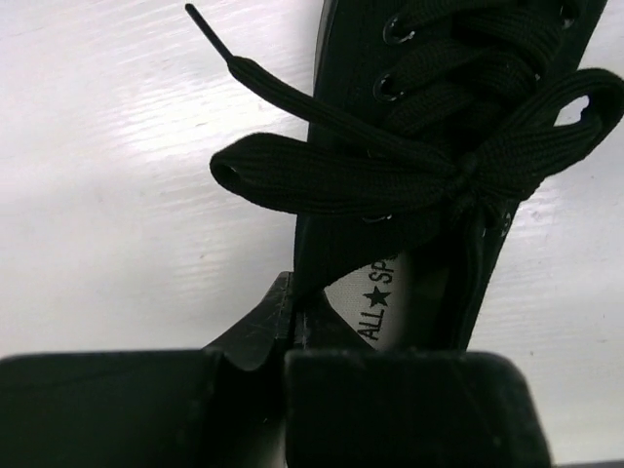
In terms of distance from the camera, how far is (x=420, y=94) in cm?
11.3

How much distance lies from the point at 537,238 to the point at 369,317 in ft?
0.296

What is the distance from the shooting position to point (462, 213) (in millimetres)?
107

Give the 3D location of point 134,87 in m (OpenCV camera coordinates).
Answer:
(-0.079, -0.067, 0.165)

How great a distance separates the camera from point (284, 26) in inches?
6.05

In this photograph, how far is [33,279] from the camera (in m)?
0.198

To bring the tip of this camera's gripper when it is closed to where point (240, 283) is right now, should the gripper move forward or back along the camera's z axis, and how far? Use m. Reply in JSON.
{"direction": "forward", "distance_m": 0.039}

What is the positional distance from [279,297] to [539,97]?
0.096 meters

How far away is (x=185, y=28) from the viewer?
0.514 ft

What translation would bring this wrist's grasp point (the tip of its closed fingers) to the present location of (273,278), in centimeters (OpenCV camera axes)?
(-1.4, 0.3, 3.7)

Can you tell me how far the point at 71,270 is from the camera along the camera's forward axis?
194 millimetres

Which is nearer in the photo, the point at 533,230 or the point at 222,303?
the point at 533,230

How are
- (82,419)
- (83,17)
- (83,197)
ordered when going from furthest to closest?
(83,197) > (83,17) > (82,419)

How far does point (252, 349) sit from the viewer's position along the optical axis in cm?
7.7

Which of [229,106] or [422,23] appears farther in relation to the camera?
[229,106]

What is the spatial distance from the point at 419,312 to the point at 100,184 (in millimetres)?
155

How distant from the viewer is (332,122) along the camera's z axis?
10.3 centimetres

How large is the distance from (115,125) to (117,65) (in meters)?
0.025

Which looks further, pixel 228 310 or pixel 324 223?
pixel 228 310

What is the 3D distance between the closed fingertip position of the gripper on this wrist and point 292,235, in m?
0.035

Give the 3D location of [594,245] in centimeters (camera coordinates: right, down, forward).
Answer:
(12.5, 0.3, 16.9)

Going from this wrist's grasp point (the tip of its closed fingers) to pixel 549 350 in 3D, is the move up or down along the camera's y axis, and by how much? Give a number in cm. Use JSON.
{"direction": "down", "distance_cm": 3.8}

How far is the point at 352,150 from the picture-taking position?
0.109 meters

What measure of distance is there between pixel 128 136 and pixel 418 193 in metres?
0.137

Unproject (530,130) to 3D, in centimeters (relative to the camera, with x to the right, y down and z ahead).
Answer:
(5.9, -3.0, 10.4)

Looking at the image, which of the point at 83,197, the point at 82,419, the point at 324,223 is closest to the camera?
the point at 82,419

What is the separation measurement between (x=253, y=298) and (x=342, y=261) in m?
0.092
